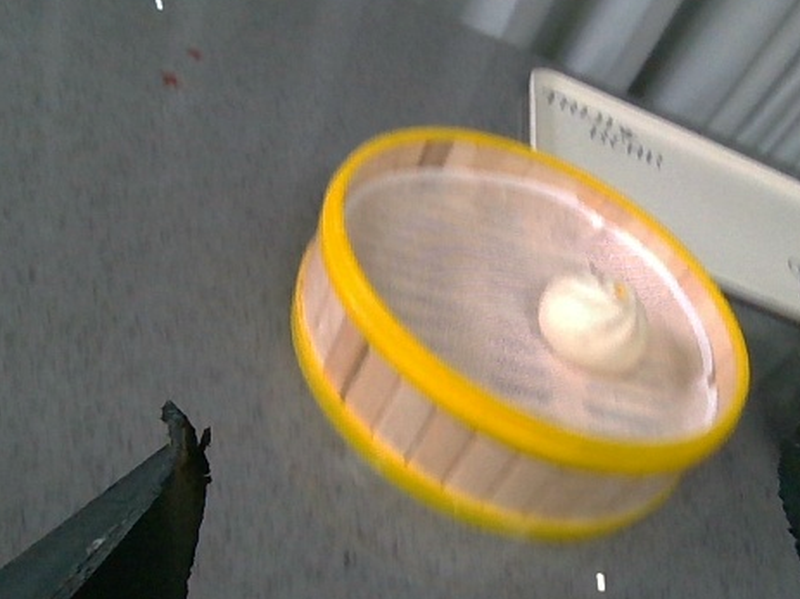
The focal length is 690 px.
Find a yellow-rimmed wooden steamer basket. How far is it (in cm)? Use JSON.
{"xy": [450, 228], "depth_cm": 37.6}
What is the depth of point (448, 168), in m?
0.392
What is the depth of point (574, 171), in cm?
41.2
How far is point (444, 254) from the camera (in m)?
0.360
